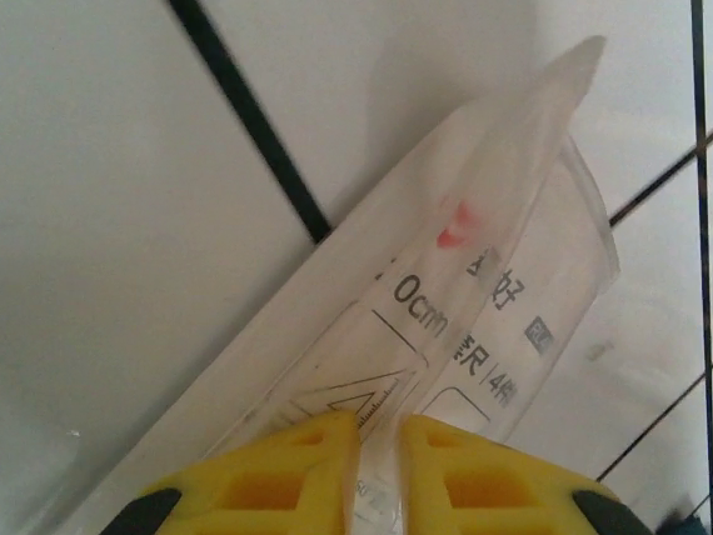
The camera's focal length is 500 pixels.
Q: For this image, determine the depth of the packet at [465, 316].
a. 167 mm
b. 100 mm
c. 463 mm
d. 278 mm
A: b.
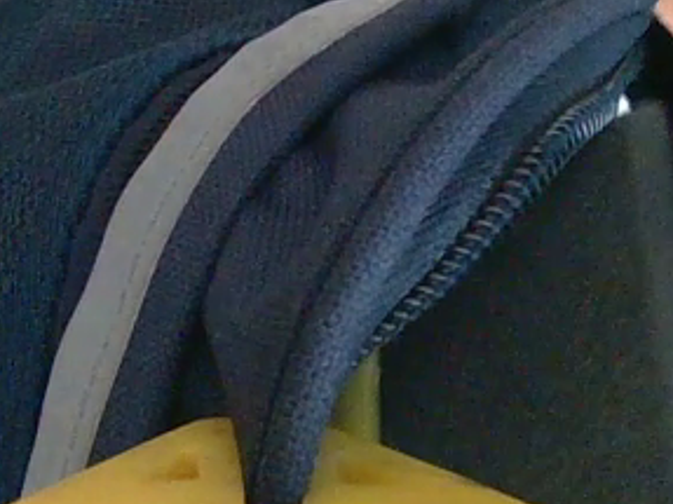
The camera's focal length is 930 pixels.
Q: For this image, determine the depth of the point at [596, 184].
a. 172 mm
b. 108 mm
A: b.
